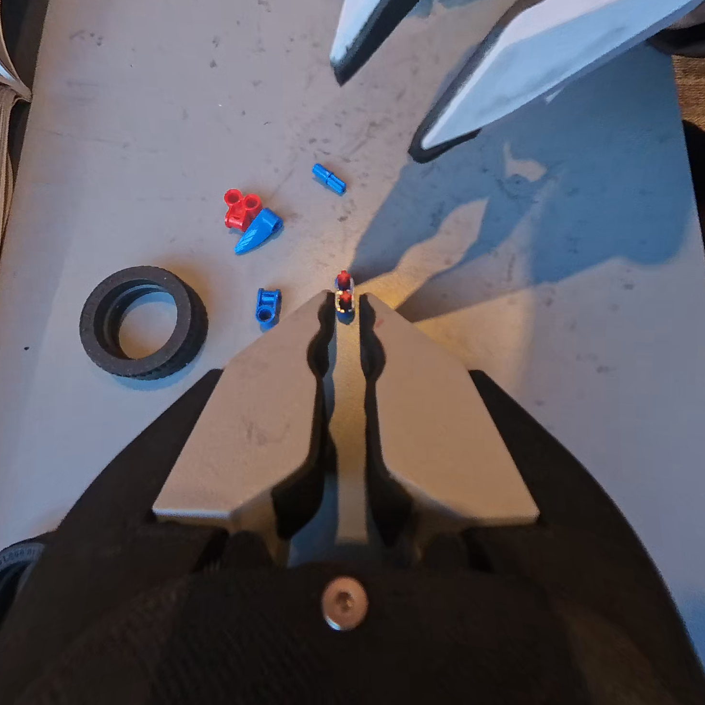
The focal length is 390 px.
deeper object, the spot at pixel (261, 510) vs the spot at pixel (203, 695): The spot at pixel (261, 510).
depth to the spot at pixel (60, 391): 15.0 cm.
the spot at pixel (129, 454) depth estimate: 7.5 cm.
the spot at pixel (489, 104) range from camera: 8.0 cm.
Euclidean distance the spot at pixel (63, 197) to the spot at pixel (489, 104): 18.0 cm.
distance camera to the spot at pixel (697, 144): 27.7 cm.
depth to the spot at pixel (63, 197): 16.6 cm.
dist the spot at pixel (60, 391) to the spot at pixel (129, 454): 10.4 cm.
